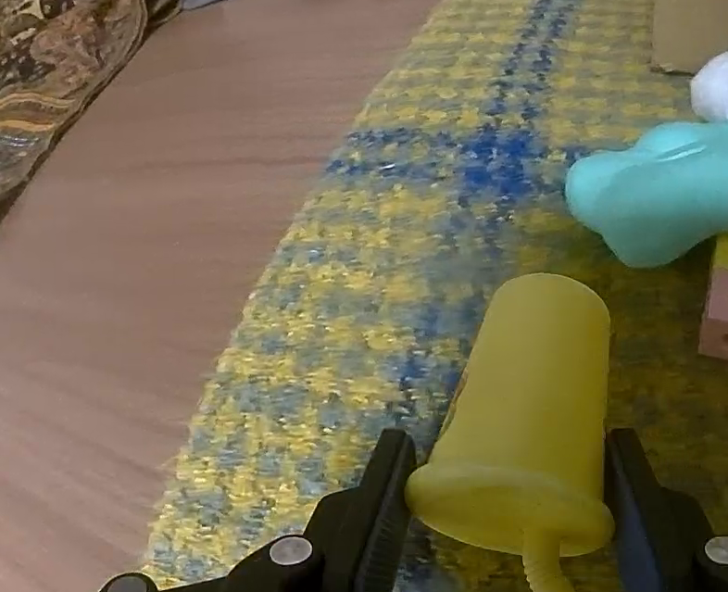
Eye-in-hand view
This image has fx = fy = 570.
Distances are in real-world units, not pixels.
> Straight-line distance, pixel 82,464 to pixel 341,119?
Pixel 82,464 and pixel 341,119 sit about 202 millimeters from each other.
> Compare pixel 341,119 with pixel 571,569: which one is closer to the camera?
From the camera's viewpoint, the closer of pixel 341,119 and pixel 571,569 is pixel 571,569.
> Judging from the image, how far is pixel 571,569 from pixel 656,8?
Taking depth into account, pixel 571,569 and pixel 656,8 are 236 millimeters apart.
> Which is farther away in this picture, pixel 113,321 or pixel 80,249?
Comparing pixel 113,321 with pixel 80,249, the object at greater depth is pixel 80,249.
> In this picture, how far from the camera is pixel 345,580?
Pixel 345,580 is at a depth of 75 millimeters.
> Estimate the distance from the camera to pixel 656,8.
Pixel 656,8 sits 214 millimeters from the camera.
